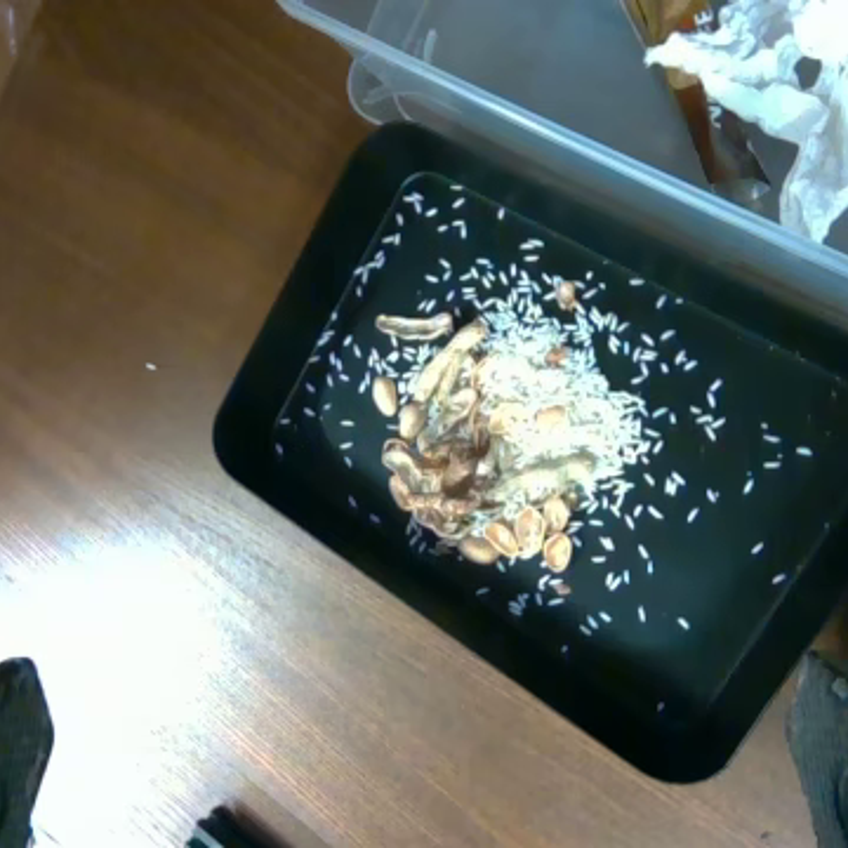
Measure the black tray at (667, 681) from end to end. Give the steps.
Real span ≈ 28.2 cm
Endpoints: (279, 300), (837, 601)
Span in the image = √((837 - 279)² + (601 - 300)²) = 634 px
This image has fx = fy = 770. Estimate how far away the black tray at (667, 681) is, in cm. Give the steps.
Distance from the camera = focal length · real span / span in the image = 770 · 28.2 / 634 = 34.2 cm
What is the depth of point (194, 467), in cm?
42.9
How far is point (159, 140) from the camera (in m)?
0.444
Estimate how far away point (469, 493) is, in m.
0.365
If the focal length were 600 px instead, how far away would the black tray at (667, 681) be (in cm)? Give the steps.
Distance from the camera = focal length · real span / span in the image = 600 · 28.2 / 634 = 26.7 cm
